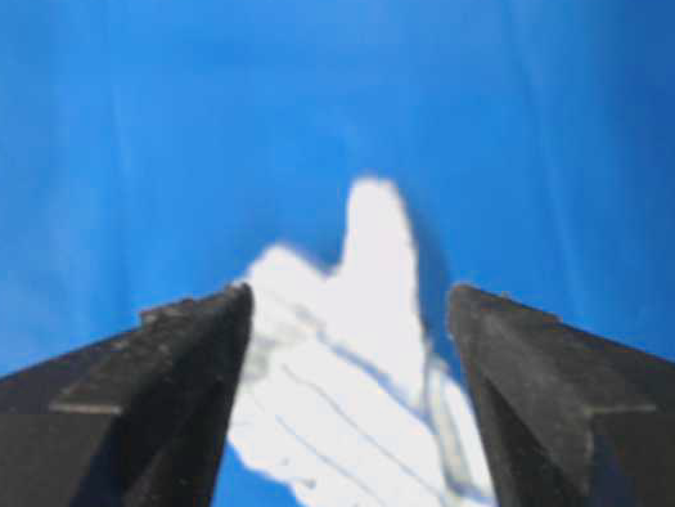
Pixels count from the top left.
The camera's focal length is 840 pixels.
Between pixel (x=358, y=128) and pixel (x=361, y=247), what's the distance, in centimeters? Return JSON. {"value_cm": 8.2}
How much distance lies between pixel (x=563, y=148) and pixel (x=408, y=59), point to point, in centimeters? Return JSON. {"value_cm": 12.0}
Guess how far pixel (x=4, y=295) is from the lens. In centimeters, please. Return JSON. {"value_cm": 49.7}
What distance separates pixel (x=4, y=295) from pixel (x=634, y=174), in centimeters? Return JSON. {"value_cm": 40.7}
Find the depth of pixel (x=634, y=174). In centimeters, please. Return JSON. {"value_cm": 55.1}
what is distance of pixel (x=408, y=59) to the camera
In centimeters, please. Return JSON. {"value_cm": 56.3}
